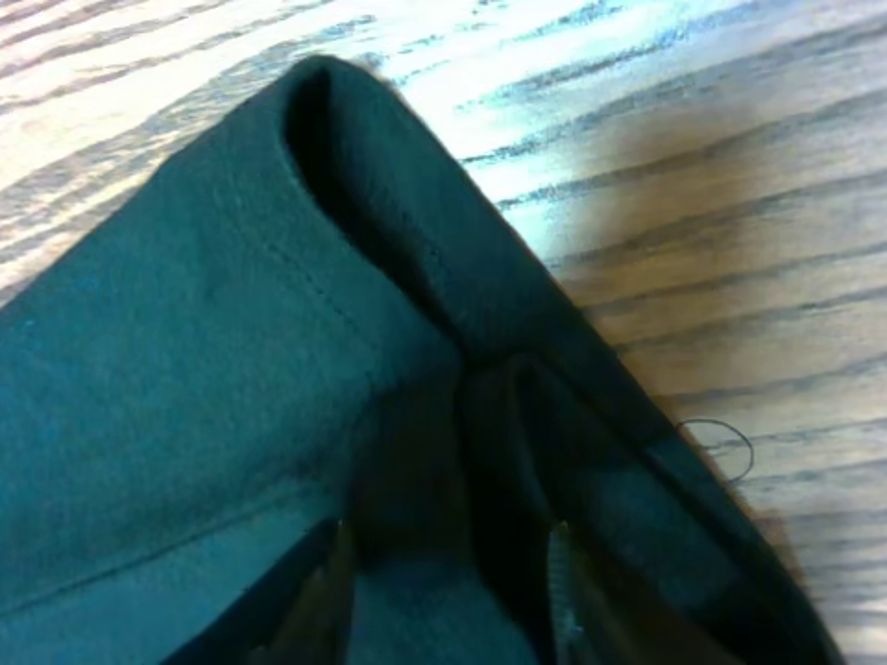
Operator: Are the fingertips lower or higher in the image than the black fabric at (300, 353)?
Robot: Lower
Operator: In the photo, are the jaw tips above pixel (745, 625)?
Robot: Yep
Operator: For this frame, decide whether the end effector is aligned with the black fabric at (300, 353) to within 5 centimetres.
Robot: Yep
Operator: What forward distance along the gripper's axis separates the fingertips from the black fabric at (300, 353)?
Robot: 2.9 centimetres
